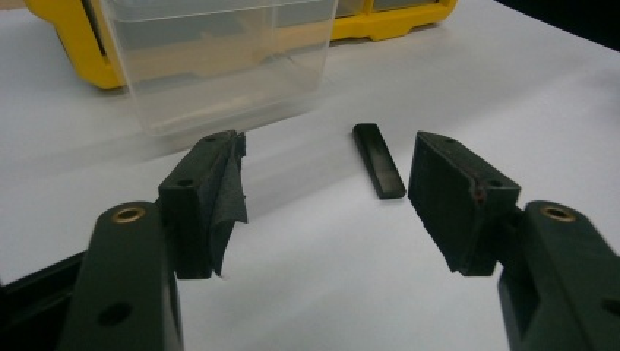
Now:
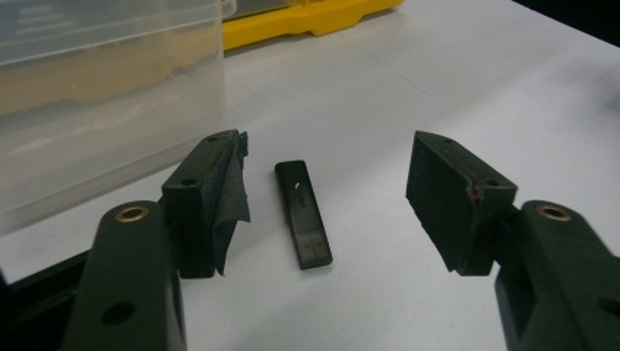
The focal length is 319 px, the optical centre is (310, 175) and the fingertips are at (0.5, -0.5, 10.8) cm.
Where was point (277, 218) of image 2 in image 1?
[356, 164]
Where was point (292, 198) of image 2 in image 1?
[371, 148]
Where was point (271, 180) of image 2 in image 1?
[350, 138]
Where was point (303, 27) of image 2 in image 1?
[365, 32]
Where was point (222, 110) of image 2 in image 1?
[318, 85]
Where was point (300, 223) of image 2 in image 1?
[379, 165]
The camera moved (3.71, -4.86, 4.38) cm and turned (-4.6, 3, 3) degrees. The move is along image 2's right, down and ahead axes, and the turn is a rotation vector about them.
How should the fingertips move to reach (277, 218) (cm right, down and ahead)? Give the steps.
In image 1: (356, 164)
Lens distortion: small
With the camera's turn undone = (356, 164) rotated by (4.6, -3, -3) degrees = (338, 136)
Disparity in y = 136 - 218 = -82 px
Pixels from centre = 136 - 175 = -39 px
Depth = (focal length × move down - pixels from centre × move ahead) / disparity = (319 × (-4.86) - (-39) × 4.38) / (-82) = (-1550.34 - (-170.82)) / (-82) = -1379.52 / (-82) = 16.8 cm
Right of the camera = (x - centre x) × depth / focal length = (277 - 310) × 16.8 / 319 = -1.7 cm
Down from the camera = (y - centre y) × depth / focal length = (218 - 175) × 16.8 / 319 = 2.3 cm
Offset = (right, down, depth) - fingertips = (-1.7, 2.3, 16.8) - (0.5, -0.5, 10.8) = (-2.2, 2.8, 6.0) cm
Is that point where the fingertips would close? no
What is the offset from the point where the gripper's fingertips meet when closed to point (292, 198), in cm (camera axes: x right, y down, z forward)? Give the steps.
In image 1: (371, 148)
Lens distortion: small
With the camera's turn undone = (371, 148) rotated by (4.6, -3, -3) degrees = (352, 120)
Disparity in y = 120 - 198 = -78 px
Pixels from centre = 120 - 175 = -55 px
Depth = (focal length × move down - pixels from centre × move ahead) / disparity = (319 × (-4.86) - (-55) × 4.38) / (-78) = (-1550.34 - (-240.9)) / (-78) = -1309.44 / (-78) = 16.8 cm
Right of the camera = (x - centre x) × depth / focal length = (292 - 310) × 16.8 / 319 = -0.9 cm
Down from the camera = (y - centre y) × depth / focal length = (198 - 175) × 16.8 / 319 = 1.2 cm
Offset = (right, down, depth) - fingertips = (-0.9, 1.2, 16.8) - (0.5, -0.5, 10.8) = (-1.4, 1.7, 6.0) cm
Is that point where the fingertips would close? no
